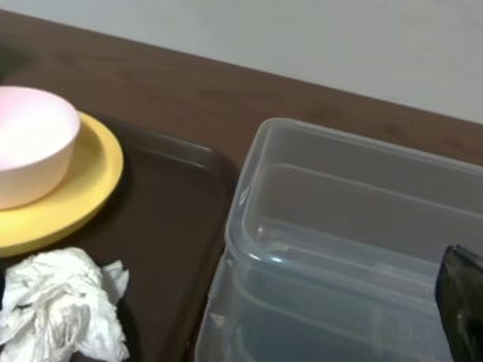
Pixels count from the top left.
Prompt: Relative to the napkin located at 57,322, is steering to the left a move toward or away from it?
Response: Toward.

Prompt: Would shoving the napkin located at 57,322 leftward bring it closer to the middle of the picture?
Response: No.

